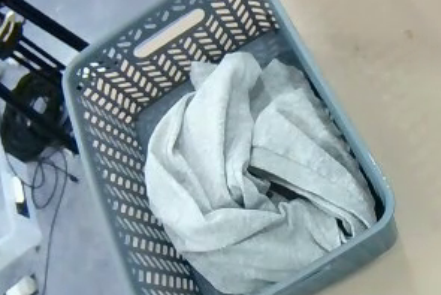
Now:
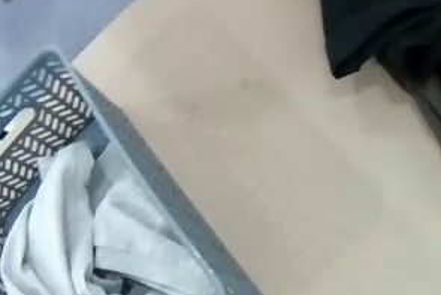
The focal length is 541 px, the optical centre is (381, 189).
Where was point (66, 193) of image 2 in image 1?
[232, 92]
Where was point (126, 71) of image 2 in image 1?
[292, 2]
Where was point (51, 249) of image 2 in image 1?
[209, 139]
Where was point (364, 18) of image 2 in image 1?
out of view
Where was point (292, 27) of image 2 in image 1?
out of view
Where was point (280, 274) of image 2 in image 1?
[417, 212]
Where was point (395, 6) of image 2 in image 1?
out of view
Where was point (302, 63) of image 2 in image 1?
out of view
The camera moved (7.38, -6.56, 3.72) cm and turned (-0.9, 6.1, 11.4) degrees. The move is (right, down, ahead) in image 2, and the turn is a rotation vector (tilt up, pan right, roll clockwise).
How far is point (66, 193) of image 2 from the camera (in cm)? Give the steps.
In image 1: (232, 92)
Lens distortion: too large to triangulate
Depth by eye ~ 42.0 cm
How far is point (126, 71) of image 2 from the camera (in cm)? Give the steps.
In image 1: (292, 2)
Lens distortion: too large to triangulate
Depth by eye ~ 54.1 cm
